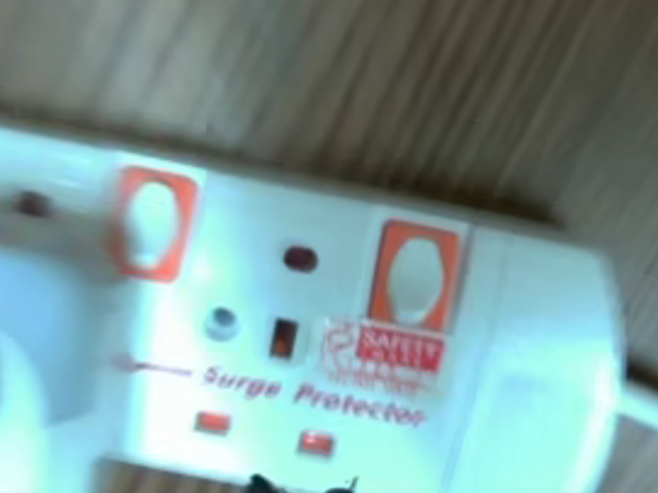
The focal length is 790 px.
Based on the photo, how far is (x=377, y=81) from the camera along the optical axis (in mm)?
172

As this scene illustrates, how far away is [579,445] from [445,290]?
0.151 feet

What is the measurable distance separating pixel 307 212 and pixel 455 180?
0.128 ft

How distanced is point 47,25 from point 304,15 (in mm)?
56

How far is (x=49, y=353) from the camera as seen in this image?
129 millimetres

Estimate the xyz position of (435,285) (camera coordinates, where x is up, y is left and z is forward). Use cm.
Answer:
(-0.8, -2.1, 15.8)

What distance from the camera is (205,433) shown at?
16.6 cm

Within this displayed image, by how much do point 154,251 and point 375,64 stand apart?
2.44 inches

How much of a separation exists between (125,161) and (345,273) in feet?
0.162

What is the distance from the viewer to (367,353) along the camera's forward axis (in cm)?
15.9

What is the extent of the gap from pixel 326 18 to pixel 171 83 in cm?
3.7

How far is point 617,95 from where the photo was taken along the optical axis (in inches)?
6.78

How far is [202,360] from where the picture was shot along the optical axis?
16.1 centimetres

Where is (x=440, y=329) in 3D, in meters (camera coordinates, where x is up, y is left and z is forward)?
(-0.016, -0.022, 0.158)

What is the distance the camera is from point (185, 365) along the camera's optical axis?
0.162 meters

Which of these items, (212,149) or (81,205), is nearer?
(81,205)

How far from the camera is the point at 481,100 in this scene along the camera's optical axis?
0.567 ft

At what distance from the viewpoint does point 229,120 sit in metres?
0.174

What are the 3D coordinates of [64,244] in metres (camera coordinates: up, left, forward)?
(0.000, 0.049, 0.144)
